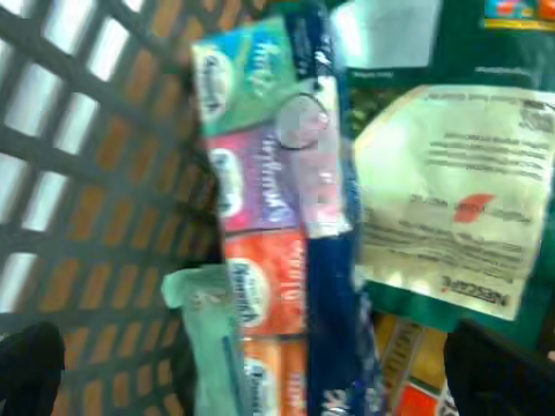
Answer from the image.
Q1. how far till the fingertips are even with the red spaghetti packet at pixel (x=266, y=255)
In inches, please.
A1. 3.4

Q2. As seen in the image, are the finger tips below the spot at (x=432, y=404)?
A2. no

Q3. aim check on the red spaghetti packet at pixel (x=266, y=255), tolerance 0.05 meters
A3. yes

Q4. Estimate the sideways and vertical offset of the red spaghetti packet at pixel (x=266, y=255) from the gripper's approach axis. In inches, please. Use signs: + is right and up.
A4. (0.1, -1.2)

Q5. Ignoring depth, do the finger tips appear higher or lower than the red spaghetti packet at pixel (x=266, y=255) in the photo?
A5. lower

